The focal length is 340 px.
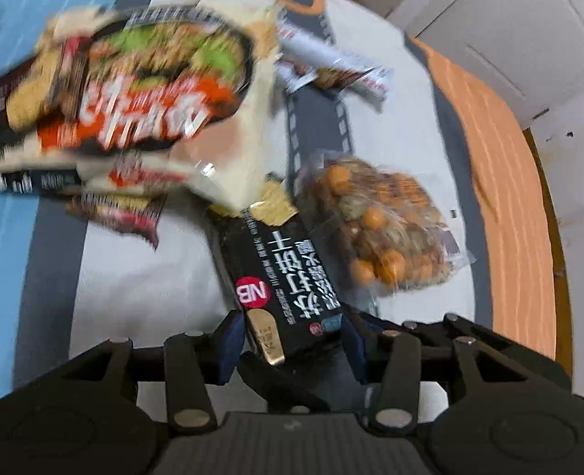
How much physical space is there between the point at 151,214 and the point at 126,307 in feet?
0.160

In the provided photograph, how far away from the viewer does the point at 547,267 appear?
347mm

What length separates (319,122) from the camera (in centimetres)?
25.2

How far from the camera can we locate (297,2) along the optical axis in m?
0.299

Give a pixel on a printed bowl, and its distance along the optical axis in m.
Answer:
(139, 92), 0.135 m

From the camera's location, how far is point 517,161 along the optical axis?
1.239ft

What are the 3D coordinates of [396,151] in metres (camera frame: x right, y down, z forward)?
(0.090, -0.073, 0.281)

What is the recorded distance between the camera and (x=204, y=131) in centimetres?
13.5

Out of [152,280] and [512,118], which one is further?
[512,118]

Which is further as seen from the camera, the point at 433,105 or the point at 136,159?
the point at 433,105

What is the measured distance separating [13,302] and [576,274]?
1606 millimetres

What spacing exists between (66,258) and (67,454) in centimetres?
13.1

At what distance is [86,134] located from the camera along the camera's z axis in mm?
127

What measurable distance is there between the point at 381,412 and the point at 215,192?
0.105 meters

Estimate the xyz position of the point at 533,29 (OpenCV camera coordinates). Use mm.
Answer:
(855, -738, 824)

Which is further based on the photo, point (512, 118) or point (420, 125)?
point (512, 118)

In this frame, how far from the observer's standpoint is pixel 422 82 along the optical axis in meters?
0.338

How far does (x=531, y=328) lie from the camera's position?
0.294 metres
